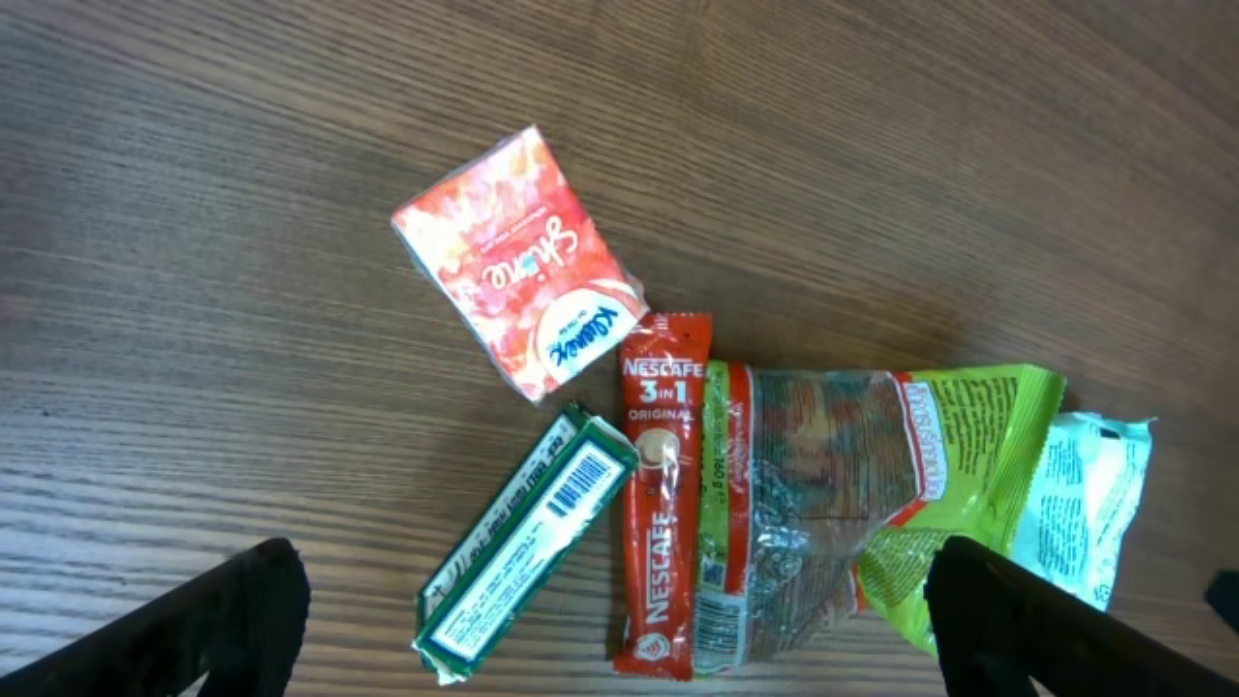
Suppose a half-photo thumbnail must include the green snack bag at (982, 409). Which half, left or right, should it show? right
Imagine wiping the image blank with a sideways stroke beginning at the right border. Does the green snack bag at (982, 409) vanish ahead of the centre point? yes
